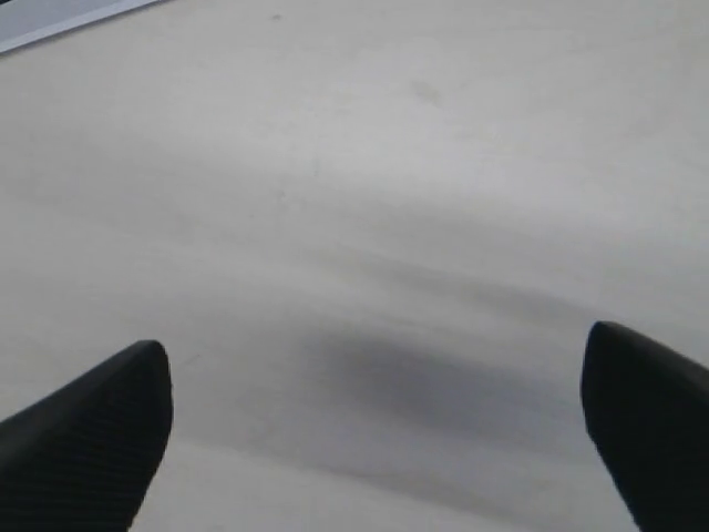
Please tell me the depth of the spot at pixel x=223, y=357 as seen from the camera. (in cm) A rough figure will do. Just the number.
21

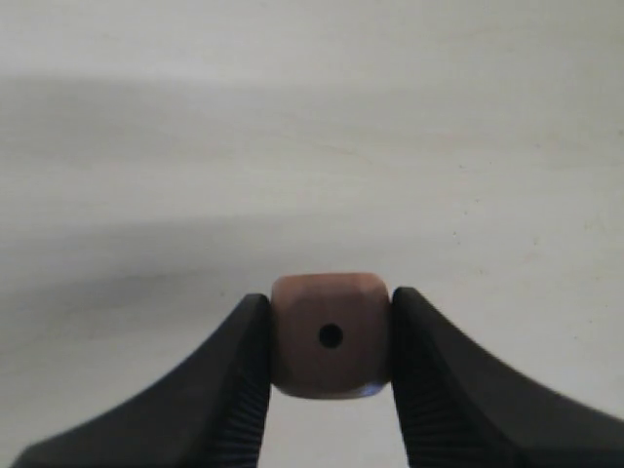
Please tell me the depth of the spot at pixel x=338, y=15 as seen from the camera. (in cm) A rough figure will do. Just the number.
21

